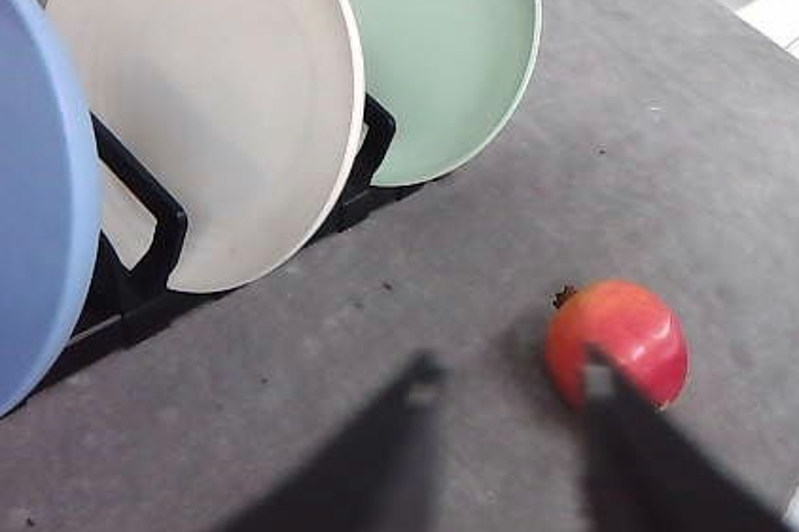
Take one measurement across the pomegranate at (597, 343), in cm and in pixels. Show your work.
True size ≈ 7.8 cm
Edges: (546, 343), (686, 343)
Size in the image = 686 − 546 = 140 px
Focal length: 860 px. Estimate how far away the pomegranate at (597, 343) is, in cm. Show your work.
Distance = focal length × true size / size in the image = 860 × 7.8 / 140 = 47.9 cm
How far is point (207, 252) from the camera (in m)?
0.444
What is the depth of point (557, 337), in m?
0.485
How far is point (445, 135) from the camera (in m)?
0.530
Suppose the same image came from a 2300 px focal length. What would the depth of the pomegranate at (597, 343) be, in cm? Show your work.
Distance = focal length × true size / size in the image = 2300 × 7.8 / 140 = 128.1 cm
